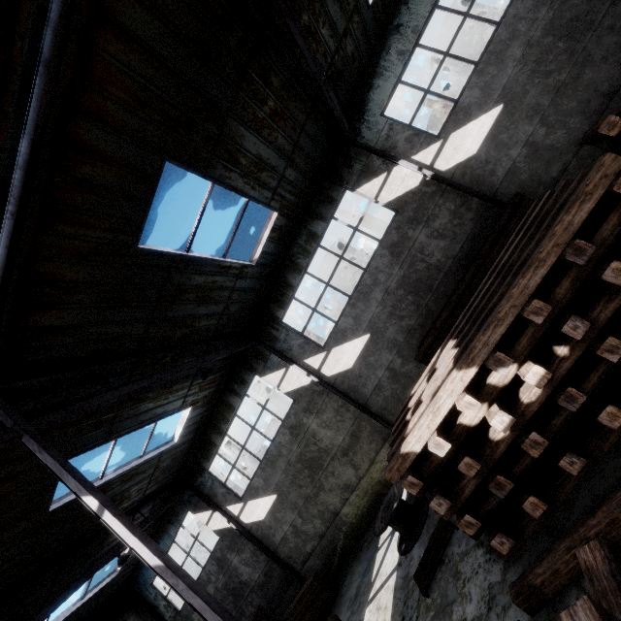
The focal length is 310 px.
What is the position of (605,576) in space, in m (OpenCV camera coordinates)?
(1.90, 1.71, 1.99)

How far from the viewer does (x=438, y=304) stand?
1027 cm

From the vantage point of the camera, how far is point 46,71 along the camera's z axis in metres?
4.07

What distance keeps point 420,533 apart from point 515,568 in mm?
3720

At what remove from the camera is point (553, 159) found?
350 inches

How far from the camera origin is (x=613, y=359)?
147 inches

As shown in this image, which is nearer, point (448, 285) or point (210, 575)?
point (448, 285)

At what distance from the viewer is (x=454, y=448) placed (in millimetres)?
4734

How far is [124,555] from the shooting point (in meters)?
10.8

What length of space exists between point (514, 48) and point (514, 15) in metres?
0.88

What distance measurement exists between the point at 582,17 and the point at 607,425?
1100 centimetres

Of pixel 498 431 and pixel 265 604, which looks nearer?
pixel 498 431

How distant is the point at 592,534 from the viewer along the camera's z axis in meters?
3.34

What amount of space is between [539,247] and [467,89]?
8078mm

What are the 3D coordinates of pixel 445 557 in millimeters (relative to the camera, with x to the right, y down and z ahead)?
(2653, 4840, 6086)

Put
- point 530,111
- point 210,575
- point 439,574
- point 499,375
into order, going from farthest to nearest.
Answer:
point 210,575 > point 530,111 > point 439,574 > point 499,375

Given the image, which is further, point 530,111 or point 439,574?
point 530,111

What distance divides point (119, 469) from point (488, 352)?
11.9m

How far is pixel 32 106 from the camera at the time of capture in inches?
166

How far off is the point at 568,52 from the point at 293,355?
40.4 ft

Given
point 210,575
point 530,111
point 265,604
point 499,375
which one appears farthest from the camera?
point 210,575

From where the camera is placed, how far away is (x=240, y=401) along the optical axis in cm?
1327

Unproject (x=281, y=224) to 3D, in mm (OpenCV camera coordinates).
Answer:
(-989, -2967, 10727)
